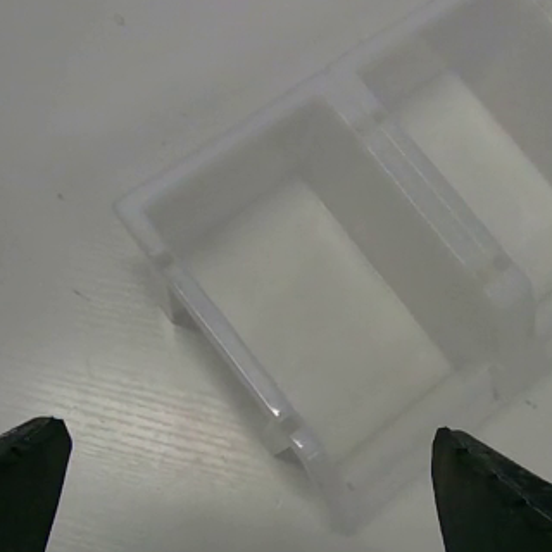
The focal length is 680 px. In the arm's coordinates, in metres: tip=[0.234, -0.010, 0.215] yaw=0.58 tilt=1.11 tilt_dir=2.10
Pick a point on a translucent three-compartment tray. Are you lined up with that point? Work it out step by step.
Translucent three-compartment tray: at (413, 232)
Where the gripper would land if lowered vertically: (215, 483)
Error right in the picture ≈ 0.088 m
Error up in the picture ≈ 0.117 m
Picture right, in the arm's axes = (cos(yaw), sin(yaw)) = (cos(0.58), sin(0.58)) = (0.836, 0.548)
Picture up, in the arm's axes = (-sin(yaw), cos(yaw)) = (-0.548, 0.836)
Move = error right · picture right + error up · picture up = 0.088 · (0.836, 0.548) + 0.117 · (-0.548, 0.836) = (0.009, 0.146) m
Target = tip + move = (0.234, -0.010) + (0.009, 0.146) = (0.243, 0.136) m
Distance to move = √(0.009² + 0.146²) = 0.146 m
Lined up (within 0.02 m)? 0.146 ≥ 0.02, so no
